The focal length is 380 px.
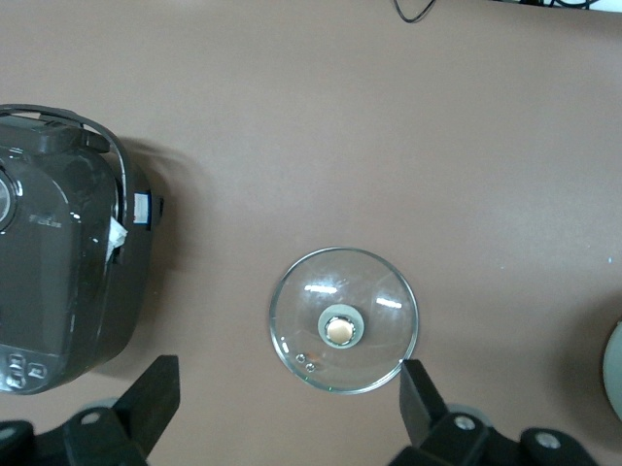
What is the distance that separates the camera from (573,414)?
57.4cm

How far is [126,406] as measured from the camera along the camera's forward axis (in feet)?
0.376

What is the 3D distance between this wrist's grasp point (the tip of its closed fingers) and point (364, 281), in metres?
0.453

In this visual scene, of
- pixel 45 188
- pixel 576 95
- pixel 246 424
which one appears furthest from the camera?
pixel 246 424

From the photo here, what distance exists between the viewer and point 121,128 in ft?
2.134

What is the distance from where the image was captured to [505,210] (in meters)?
0.579

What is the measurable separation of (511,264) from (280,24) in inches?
20.97

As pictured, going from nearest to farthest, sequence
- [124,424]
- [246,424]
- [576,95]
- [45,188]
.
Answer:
[124,424]
[45,188]
[576,95]
[246,424]

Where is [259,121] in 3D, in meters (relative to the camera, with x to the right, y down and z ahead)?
(-0.089, -0.191, 0.622)

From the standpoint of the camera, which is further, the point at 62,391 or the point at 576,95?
the point at 62,391

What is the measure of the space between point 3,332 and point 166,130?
37.5 cm

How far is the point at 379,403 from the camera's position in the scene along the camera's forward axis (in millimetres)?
611

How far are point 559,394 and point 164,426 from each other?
0.642 meters

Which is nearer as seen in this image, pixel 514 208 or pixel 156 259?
pixel 514 208

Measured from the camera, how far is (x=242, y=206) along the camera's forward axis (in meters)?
0.631

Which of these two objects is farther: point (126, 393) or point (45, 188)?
point (45, 188)

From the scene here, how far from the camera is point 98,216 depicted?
1.596ft

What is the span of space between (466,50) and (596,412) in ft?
1.930

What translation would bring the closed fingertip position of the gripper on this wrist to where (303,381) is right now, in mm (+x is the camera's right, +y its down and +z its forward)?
(-7, 178, 462)

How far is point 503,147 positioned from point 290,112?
13.39 inches

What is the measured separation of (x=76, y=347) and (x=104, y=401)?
0.809 ft

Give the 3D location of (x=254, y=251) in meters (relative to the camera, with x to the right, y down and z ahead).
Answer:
(-0.100, 0.025, 0.631)

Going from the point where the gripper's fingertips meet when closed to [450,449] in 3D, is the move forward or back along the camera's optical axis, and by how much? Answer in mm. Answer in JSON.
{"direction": "back", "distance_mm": 72}

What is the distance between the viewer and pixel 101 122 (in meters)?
0.654

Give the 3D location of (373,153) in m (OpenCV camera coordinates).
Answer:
(0.095, -0.133, 0.601)

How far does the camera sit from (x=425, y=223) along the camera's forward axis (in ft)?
1.951

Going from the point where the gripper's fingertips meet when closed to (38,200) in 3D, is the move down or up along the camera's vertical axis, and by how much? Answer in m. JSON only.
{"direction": "up", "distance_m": 0.108}
